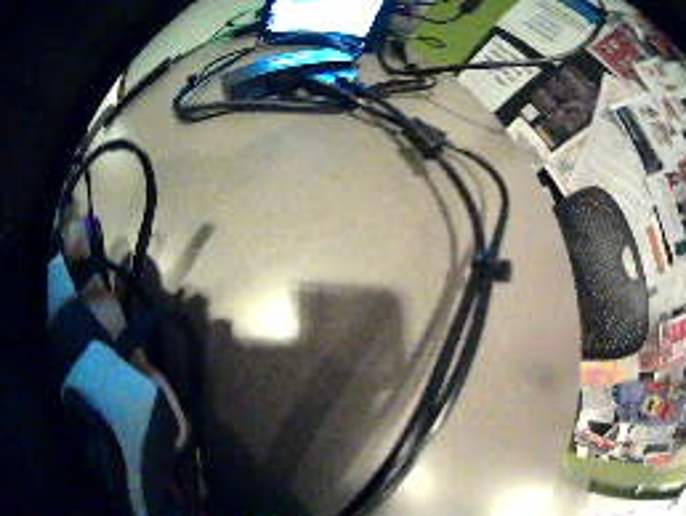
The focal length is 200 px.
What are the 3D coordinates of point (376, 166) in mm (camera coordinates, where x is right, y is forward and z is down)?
(17, 104, -50)

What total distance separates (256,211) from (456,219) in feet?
0.338

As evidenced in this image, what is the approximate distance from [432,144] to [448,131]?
6.6 centimetres

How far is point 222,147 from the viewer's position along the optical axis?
0.091 meters

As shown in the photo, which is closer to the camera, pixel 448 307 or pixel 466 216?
pixel 448 307

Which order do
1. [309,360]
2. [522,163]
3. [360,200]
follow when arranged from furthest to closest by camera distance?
[522,163] > [360,200] > [309,360]

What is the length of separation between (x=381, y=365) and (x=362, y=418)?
23mm

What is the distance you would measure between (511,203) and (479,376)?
0.133 m

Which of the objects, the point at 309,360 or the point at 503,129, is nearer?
the point at 309,360

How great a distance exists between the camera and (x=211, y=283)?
70mm

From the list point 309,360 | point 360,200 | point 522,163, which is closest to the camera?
point 309,360

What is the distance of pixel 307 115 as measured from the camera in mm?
109

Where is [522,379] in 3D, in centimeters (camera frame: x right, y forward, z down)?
(10.9, 7.8, 7.2)

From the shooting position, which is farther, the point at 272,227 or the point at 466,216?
the point at 466,216

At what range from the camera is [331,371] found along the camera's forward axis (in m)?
0.068

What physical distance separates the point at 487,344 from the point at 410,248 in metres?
0.066

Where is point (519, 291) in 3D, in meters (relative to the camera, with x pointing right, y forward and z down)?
(0.112, 0.097, 0.018)

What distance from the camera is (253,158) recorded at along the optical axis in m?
0.092

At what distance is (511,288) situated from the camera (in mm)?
96

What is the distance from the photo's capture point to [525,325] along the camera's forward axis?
0.090 m

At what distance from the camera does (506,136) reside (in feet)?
0.542

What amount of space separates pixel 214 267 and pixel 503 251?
15.7cm

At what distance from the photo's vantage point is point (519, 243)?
0.111m
